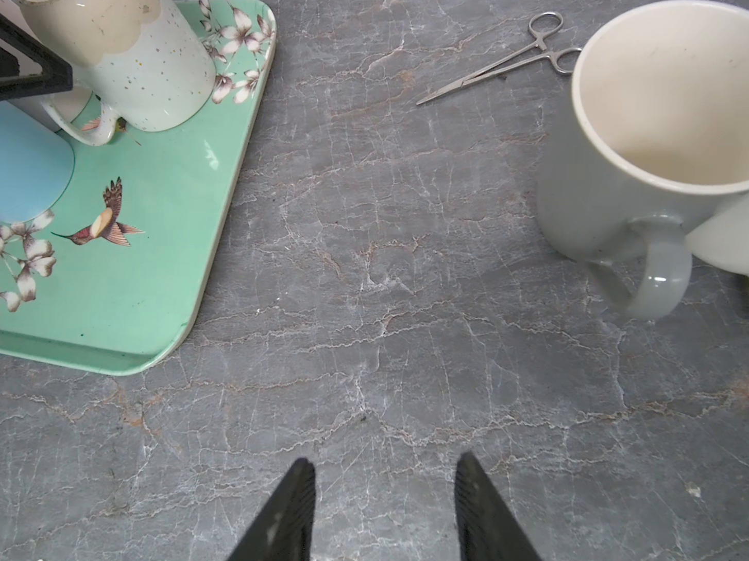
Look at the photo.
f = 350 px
**Question:** If this photo were printed on thin paper, held up to a light and viewed from the back, on which side would the handle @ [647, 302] be: right or left?
**Answer:** left

**Question:** If x were measured rightward from the left edge, which of the mug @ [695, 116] and the image centre would have the higher x, the object or the centre?
**Answer:** the object

**Question:** Does moving the mug to the image centre require increasing its x-coordinate?
**Answer:** no

**Question:** With respect to the handle, does a rightward slide of the gripper in the camera image move it away from it or toward it?
**Answer:** toward it

**Question:** In standard image coordinates, where y grows downward, which of the mug or the handle has the larger y value?
**Answer:** the handle

